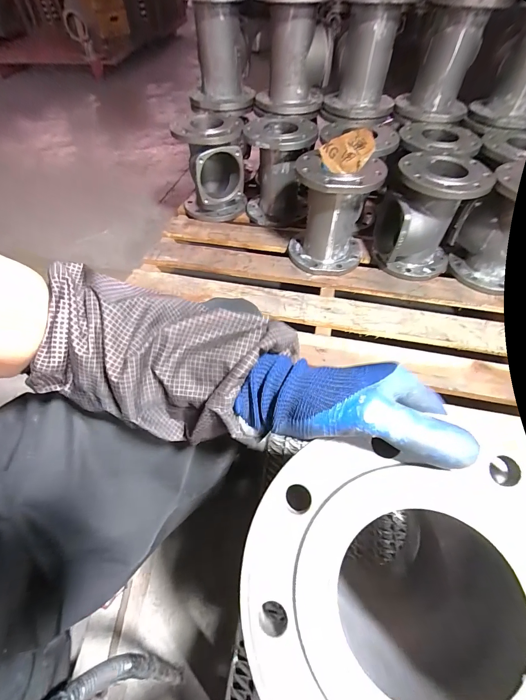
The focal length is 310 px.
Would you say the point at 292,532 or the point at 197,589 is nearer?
the point at 292,532

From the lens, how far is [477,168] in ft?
2.451

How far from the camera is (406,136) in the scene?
2.803 feet

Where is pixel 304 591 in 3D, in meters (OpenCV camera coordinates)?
(0.025, 0.147, 0.181)

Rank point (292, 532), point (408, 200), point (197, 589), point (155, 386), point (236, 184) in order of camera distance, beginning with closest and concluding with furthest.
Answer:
1. point (292, 532)
2. point (155, 386)
3. point (197, 589)
4. point (408, 200)
5. point (236, 184)

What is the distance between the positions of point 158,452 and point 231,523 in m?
0.435

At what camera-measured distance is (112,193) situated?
1.369 metres

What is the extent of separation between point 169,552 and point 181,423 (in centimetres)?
49.7

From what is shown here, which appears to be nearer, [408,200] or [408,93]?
[408,200]

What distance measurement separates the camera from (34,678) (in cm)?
26.2

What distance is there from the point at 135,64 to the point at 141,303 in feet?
9.022

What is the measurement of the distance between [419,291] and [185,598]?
0.882m

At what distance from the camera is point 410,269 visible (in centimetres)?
86.6

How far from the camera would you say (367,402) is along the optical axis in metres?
0.177

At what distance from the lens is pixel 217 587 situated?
562 mm

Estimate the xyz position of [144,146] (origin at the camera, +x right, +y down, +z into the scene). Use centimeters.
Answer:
(-64.1, -108.4, 174.1)

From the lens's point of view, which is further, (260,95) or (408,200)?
(260,95)

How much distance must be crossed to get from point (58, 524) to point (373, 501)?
288mm

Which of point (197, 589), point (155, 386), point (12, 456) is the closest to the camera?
point (155, 386)

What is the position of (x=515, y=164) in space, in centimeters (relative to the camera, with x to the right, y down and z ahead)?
(58.5, -42.4, 74.3)

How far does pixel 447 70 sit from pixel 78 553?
128.1cm

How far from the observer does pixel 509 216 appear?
2.425ft

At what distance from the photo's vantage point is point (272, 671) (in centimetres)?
17.2
